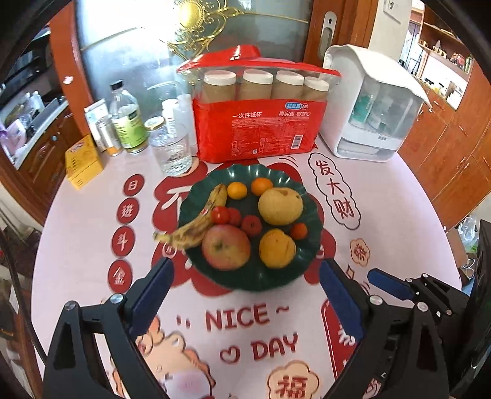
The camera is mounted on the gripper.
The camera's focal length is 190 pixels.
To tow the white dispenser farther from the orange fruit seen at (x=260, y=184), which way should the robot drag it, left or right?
right

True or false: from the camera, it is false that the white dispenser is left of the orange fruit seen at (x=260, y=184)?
true

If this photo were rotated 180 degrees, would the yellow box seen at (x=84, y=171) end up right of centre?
yes

